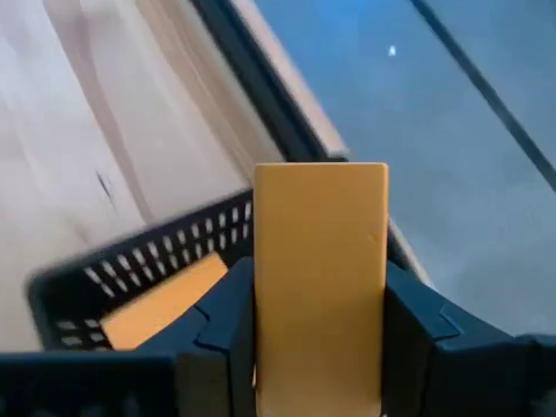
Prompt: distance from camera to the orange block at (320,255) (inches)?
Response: 3.2 in

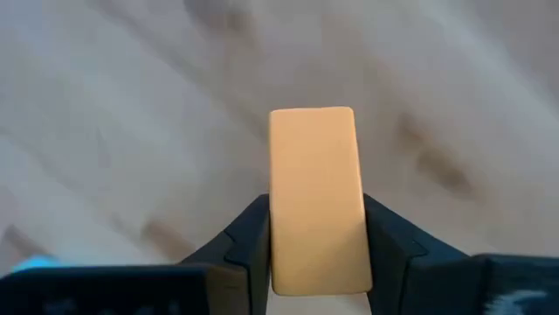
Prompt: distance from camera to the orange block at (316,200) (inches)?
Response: 3.3 in

